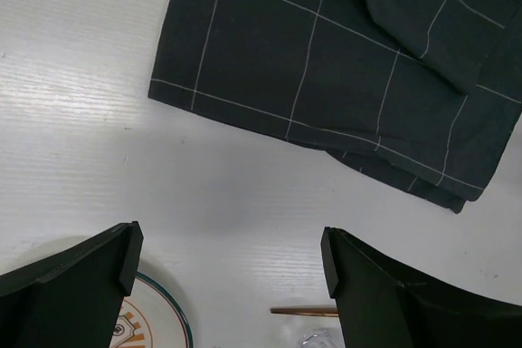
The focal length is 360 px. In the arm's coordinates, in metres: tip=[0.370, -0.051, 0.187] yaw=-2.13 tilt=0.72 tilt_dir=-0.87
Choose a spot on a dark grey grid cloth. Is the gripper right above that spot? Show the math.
Dark grey grid cloth: at (278, 54)
Where the gripper would land: (187, 173)
Gap right in the image ≈ 0.078 m
Gap up in the image ≈ 0.101 m
Image right, in the arm's axes = (cos(yaw), sin(yaw)) = (cos(-2.13), sin(-2.13)) = (-0.531, -0.848)
Image up, in the arm's axes = (-sin(yaw), cos(yaw)) = (0.848, -0.531)
Move = gap right × image right + gap up × image up = 0.078 × (-0.531, -0.848) + 0.101 × (0.848, -0.531) = (0.044, -0.120) m
Goal = tip + move = (0.370, -0.051) + (0.044, -0.120) = (0.414, -0.171) m
Length of the move = √(0.044² + (-0.120)²) = 0.128 m
Lined up (within 0.02 m)? 0.128 ≥ 0.02, so no
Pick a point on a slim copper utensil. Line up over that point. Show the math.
Slim copper utensil: at (318, 312)
Where the gripper would land: (187, 173)
Gap right in the image ≈ 0.136 m
Gap up in the image ≈ -0.155 m
Image right, in the arm's axes = (cos(yaw), sin(yaw)) = (cos(-2.13), sin(-2.13)) = (-0.531, -0.848)
Image up, in the arm's axes = (-sin(yaw), cos(yaw)) = (0.848, -0.531)
Move = gap right × image right + gap up × image up = 0.136 × (-0.531, -0.848) + (-0.155) × (0.848, -0.531) = (-0.204, -0.033) m
Goal = tip + move = (0.370, -0.051) + (-0.204, -0.033) = (0.166, -0.084) m
Length of the move = √((-0.204)² + (-0.033)²) = 0.207 m
Already lined up (within 0.02 m)? 0.207 ≥ 0.02, so no
